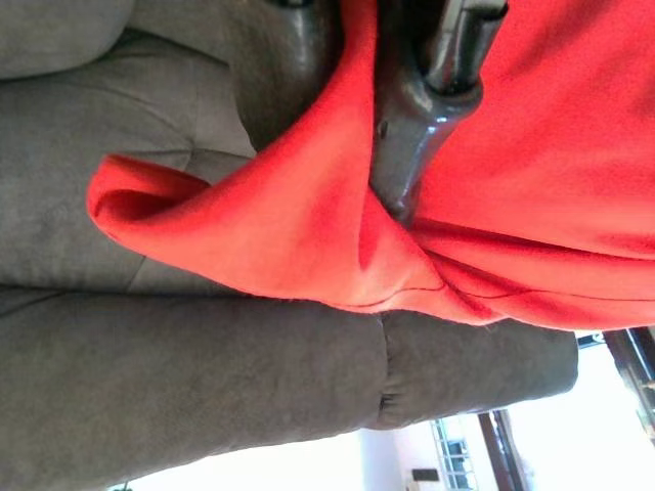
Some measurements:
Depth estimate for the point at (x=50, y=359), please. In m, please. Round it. 0.41 m
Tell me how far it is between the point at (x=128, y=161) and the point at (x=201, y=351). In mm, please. 465 mm
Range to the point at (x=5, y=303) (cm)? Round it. 41 cm
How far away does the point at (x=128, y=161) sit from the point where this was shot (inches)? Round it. 3 in
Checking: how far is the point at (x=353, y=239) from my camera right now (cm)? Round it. 6 cm
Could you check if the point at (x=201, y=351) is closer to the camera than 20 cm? No
